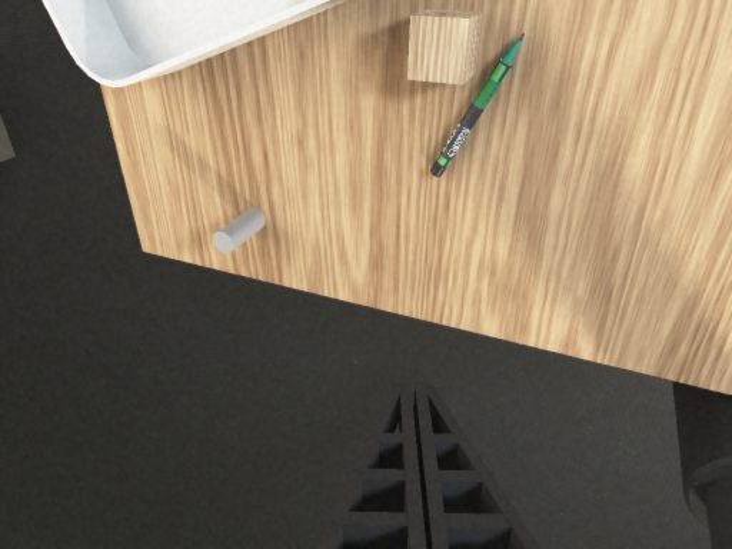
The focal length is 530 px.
The block at x=443, y=46 lies to the gripper's right.
Centering the claw on the pen at x=476, y=109 means moving it 51 mm right and 31 mm up.
The gap between the jaw tips and the cylinder at x=239, y=230 is about 306 mm.
The separation between the fingertips and pixel x=632, y=232 measures 255 mm.
